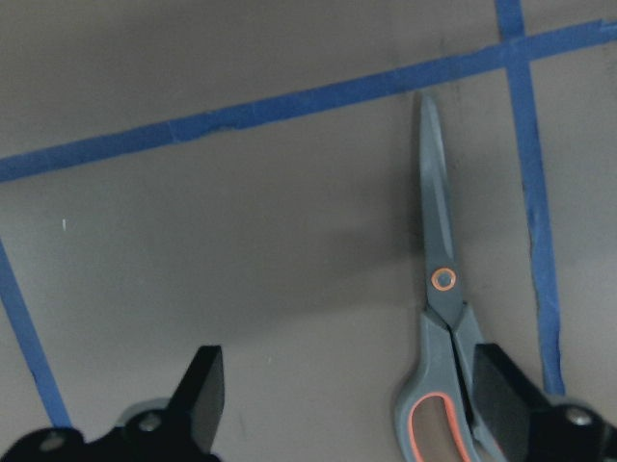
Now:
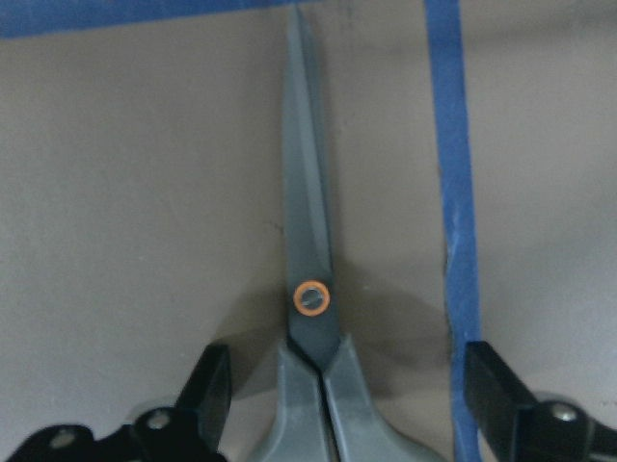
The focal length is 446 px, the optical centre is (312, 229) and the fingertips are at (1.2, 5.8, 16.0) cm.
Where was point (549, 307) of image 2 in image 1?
[606, 274]
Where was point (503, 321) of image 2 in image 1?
[574, 286]
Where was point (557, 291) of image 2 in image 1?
[611, 262]
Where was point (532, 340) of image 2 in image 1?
[595, 298]
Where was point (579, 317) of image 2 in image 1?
out of view
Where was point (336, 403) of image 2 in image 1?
[463, 348]
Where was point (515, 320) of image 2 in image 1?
[582, 285]
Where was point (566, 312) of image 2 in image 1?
out of view
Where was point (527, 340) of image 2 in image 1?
[592, 298]
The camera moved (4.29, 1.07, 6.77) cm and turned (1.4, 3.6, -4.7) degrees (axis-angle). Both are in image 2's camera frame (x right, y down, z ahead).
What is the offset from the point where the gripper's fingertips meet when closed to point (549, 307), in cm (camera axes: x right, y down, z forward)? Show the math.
Same point in image 1: (606, 274)
Lens distortion: small
With the camera's turn undone = (606, 274) rotated by (-1.4, -3.6, 4.7) degrees = (563, 305)
Parallax in x = 563 - 549 = 14 px
Pixels from centre = 563 - 312 = 251 px
Depth = (focal length * move right - pixels from centre * move ahead) / parallax = (446 * 4.29 - 251 * 6.77) / 14 = (1913.34 - 1699.27) / 14 = 214.07 / 14 = 15.3 cm
Right of the camera = (x - centre x) * depth / focal length = (549 - 312) * 15.3 / 446 = 8.1 cm
Down from the camera = (y - centre y) * depth / focal length = (307 - 229) * 15.3 / 446 = 2.7 cm
Offset = (right, down, depth) - fingertips = (8.1, 2.7, 15.3) - (1.2, 5.8, 16.0) = (6.9, -3.1, -0.7) cm
Is that point where the fingertips would close? no
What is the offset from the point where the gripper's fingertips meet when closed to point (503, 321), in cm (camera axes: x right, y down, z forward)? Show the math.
Same point in image 1: (574, 286)
Lens distortion: small
With the camera's turn undone = (574, 286) rotated by (-1.4, -3.6, 4.7) degrees = (533, 315)
Parallax in x = 533 - 503 = 30 px
Pixels from centre = 533 - 312 = 221 px
Depth = (focal length * move right - pixels from centre * move ahead) / parallax = (446 * 4.29 - 221 * 6.77) / 30 = (1913.34 - 1496.17) / 30 = 417.17 / 30 = 13.9 cm
Right of the camera = (x - centre x) * depth / focal length = (503 - 312) * 13.9 / 446 = 6.0 cm
Down from the camera = (y - centre y) * depth / focal length = (321 - 229) * 13.9 / 446 = 2.9 cm
Offset = (right, down, depth) - fingertips = (6.0, 2.9, 13.9) - (1.2, 5.8, 16.0) = (4.8, -2.9, -2.1) cm
Is that point where the fingertips would close? no
